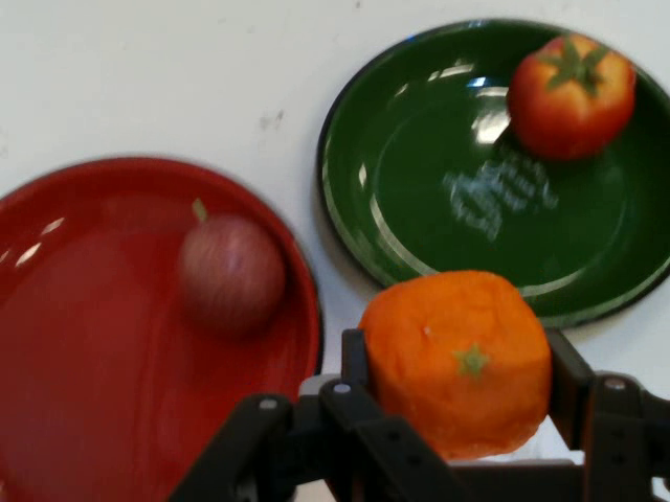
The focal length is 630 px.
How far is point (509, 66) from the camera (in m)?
0.44
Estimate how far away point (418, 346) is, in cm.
16.0
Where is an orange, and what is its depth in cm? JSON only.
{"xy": [458, 361], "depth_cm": 15.4}
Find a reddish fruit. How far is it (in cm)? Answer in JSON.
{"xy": [231, 274], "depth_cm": 33.9}
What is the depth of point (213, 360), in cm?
37.4
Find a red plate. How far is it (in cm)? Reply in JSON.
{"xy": [84, 417], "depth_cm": 36.5}
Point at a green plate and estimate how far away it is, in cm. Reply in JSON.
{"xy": [419, 187], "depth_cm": 41.2}
